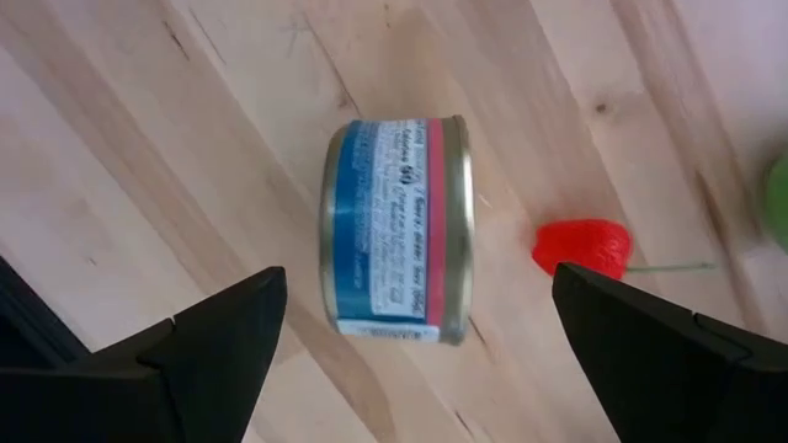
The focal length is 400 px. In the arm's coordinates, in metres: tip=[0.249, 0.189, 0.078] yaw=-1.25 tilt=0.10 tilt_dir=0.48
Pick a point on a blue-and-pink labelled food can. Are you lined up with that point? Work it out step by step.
Blue-and-pink labelled food can: pixel (398, 183)
Spot straight below the gripper: (428, 275)
Gap right in the image ≈ -0.010 m
Gap up in the image ≈ 0.025 m
Image right, in the arm's axes = (cos(yaw), sin(yaw)) = (cos(-1.25), sin(-1.25)) = (0.315, -0.949)
Image up, in the arm's axes = (-sin(yaw), cos(yaw)) = (0.949, 0.315)
Move = gap right * image right + gap up * image up = -0.010 * (0.315, -0.949) + 0.025 * (0.949, 0.315) = (0.021, 0.017) m
New position = tip + move = (0.249, 0.189) + (0.021, 0.017) = (0.270, 0.206) m
Distance to move = sqrt(0.021^2 + 0.017^2) = 0.027 m
Lined up (within 0.02 m)? 0.027 >= 0.02, so no
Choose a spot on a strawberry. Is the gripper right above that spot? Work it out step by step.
Strawberry: pixel (589, 244)
Spot straight below the gripper: (428, 275)
Gap right in the image ≈ 0.075 m
Gap up in the image ≈ -0.009 m, after correcting for the viewing angle (in raw pixels, the point is above the landing spot)
Image right, in the arm's axes = (cos(yaw), sin(yaw)) = (cos(-1.25), sin(-1.25)) = (0.315, -0.949)
Image up, in the arm's axes = (-sin(yaw), cos(yaw)) = (0.949, 0.315)
Move = gap right * image right + gap up * image up = 0.075 * (0.315, -0.949) + (-0.009) * (0.949, 0.315) = (0.015, -0.074) m
New position = tip + move = (0.249, 0.189) + (0.015, -0.074) = (0.264, 0.115) m
Distance to move = sqrt(0.015^2 + (-0.074)^2) = 0.076 m
Lined up (within 0.02 m)? 0.076 >= 0.02, so no
